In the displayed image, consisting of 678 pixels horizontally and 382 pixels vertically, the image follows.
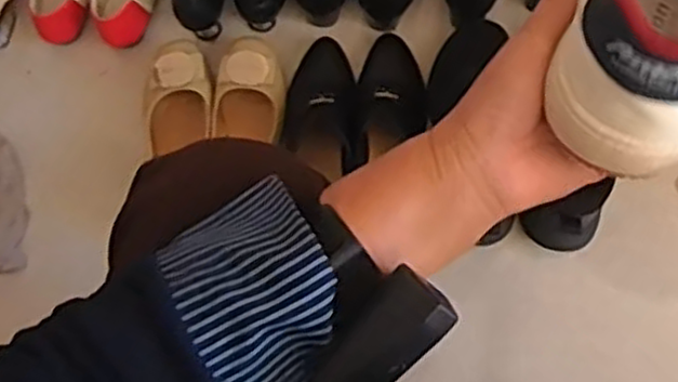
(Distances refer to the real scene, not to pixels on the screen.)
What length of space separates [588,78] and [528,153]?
0.186ft

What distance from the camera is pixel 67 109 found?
3.301 feet

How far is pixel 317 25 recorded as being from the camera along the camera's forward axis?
96.2cm

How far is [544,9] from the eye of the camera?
1.240 feet

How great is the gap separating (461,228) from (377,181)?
0.048 metres

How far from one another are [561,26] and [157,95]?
65.8 centimetres

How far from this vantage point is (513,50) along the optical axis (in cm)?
38.0

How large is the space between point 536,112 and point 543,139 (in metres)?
0.018

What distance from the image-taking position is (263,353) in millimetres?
382

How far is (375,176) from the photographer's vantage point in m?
0.398

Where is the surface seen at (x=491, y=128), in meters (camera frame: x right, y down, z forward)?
(0.075, -0.031, 0.386)

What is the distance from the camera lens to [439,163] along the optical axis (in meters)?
0.388

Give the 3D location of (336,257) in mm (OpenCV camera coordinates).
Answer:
(0, 30, 379)

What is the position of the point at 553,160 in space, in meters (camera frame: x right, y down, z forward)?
(0.108, -0.016, 0.396)

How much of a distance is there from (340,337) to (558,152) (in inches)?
5.59

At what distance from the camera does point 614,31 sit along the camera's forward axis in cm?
31.4

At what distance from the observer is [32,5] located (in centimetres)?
95.1

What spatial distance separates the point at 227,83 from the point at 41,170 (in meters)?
0.272
